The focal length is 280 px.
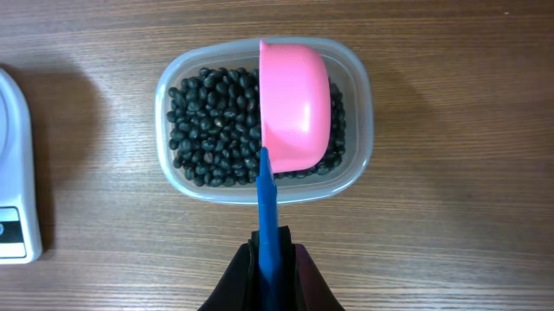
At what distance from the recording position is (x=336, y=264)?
273 millimetres

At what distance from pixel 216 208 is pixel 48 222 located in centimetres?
18.8

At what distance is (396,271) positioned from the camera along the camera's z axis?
10.53 inches

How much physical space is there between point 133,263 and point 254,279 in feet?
0.896

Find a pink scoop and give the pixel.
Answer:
[296,103]

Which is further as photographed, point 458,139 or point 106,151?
point 106,151

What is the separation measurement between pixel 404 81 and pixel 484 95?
7.3 centimetres

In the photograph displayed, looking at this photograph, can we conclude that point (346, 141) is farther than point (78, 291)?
No

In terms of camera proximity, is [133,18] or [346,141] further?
[133,18]

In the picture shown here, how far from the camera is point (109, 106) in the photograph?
0.960 ft

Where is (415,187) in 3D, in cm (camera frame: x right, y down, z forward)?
(13.4, 3.1, 26.5)

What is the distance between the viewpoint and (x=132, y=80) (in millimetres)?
290

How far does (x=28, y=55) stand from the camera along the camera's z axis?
30.0cm

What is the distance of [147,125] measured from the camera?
28.9 cm

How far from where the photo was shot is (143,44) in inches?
11.34

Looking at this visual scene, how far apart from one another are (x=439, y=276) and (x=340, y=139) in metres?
0.167

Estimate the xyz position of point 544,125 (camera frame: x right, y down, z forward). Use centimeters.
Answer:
(24.6, -2.7, 25.4)

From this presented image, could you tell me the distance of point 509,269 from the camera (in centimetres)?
25.8
